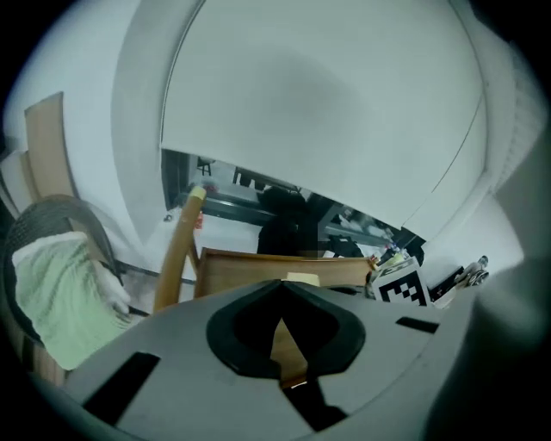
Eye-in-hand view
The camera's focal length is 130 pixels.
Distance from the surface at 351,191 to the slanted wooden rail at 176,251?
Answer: I'd say 704 millimeters.
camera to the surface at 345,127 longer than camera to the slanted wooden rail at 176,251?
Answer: Yes
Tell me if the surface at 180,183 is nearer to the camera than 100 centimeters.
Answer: Yes
